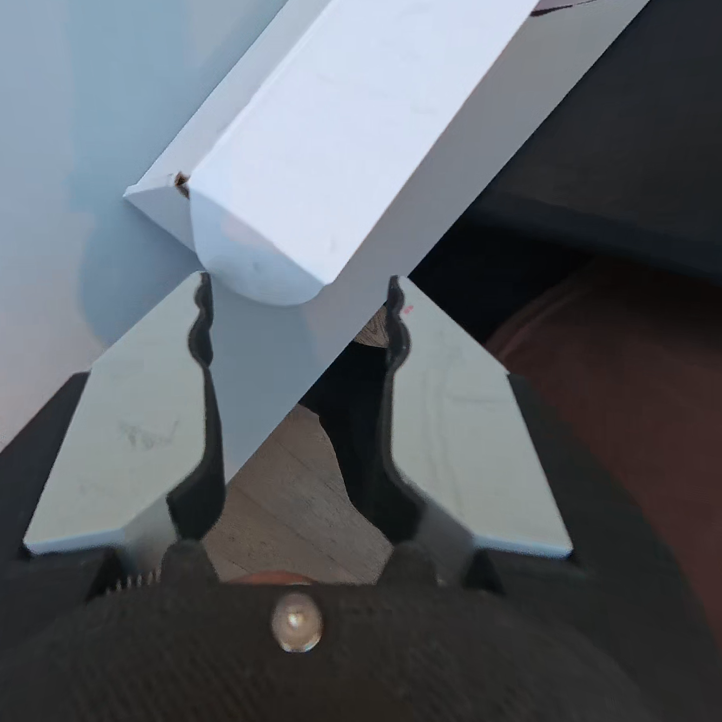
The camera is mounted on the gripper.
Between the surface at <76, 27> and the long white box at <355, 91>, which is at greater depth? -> The surface at <76, 27>
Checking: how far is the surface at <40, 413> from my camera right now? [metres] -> 0.075m
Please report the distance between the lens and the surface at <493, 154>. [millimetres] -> 331mm
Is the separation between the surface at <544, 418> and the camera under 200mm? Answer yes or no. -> Yes
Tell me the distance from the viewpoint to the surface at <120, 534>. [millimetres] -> 61mm
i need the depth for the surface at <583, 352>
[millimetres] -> 338mm
